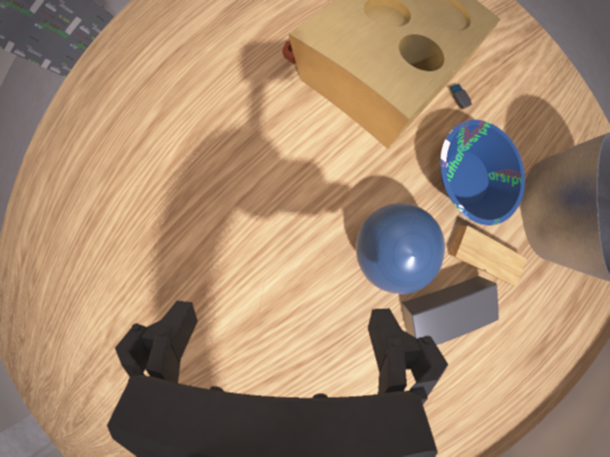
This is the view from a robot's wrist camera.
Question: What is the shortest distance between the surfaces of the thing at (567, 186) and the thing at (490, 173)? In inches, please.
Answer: 1.2

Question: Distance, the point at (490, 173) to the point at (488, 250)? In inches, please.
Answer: 3.1

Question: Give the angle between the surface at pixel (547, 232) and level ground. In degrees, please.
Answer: 86

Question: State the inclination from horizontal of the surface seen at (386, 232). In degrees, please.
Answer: 39

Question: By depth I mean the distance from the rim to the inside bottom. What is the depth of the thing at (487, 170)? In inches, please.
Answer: 1.5

